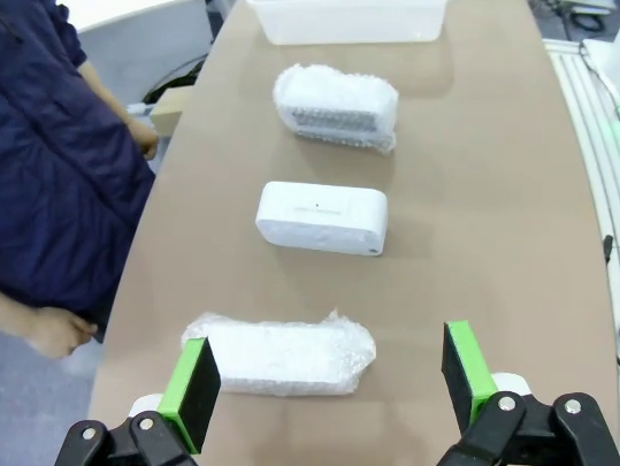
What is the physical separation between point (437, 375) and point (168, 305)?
31.5 centimetres

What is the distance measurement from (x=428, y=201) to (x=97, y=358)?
60.16 inches

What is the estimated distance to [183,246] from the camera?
1.682 feet

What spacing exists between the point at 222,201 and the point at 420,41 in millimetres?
412

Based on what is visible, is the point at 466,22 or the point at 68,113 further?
the point at 466,22

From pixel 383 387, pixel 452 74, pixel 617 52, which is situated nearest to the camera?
pixel 383 387

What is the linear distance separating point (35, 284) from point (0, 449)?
1574 mm

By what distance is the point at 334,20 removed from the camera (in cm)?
59.5

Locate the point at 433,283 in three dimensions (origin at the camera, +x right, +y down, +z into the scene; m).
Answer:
(0.133, 0.055, 0.437)

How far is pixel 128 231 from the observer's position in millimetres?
655

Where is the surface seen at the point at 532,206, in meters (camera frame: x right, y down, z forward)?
(0.269, -0.031, 0.457)

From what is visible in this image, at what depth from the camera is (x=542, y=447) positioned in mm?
84

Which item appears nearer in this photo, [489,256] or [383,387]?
[383,387]

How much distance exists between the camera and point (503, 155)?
498 millimetres

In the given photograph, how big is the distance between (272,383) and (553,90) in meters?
0.566

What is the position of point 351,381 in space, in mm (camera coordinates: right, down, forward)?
(34, 125, 335)

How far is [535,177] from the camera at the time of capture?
474 millimetres

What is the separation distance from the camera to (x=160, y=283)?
493 millimetres

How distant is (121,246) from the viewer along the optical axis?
64.5 centimetres

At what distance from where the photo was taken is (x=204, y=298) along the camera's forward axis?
47.4 cm

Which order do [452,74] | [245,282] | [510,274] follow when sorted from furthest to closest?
1. [452,74]
2. [245,282]
3. [510,274]

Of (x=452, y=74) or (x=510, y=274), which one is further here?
(x=452, y=74)

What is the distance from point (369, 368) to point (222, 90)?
1.584ft
